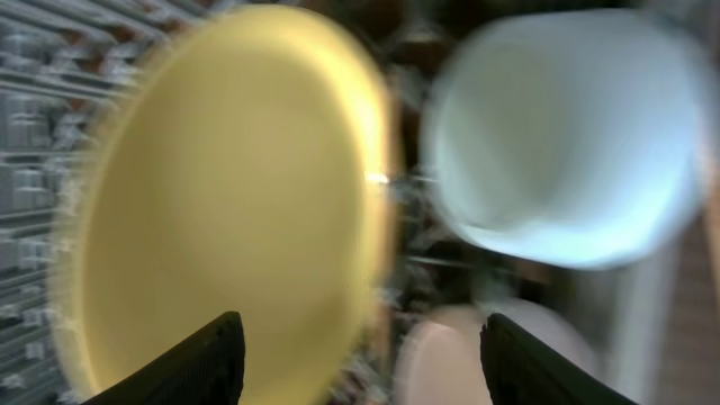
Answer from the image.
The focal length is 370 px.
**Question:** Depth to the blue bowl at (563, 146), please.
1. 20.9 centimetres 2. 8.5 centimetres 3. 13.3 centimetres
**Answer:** 3

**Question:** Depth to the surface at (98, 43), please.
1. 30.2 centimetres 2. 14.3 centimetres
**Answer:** 1

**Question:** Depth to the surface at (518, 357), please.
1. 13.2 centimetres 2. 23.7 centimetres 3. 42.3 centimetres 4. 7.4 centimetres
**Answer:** 4

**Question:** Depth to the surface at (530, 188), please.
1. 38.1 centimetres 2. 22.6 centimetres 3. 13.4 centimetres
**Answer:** 3

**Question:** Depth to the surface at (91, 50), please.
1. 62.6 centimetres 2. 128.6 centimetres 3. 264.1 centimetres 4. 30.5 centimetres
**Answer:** 4

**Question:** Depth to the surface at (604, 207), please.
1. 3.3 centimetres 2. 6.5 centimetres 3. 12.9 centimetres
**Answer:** 3

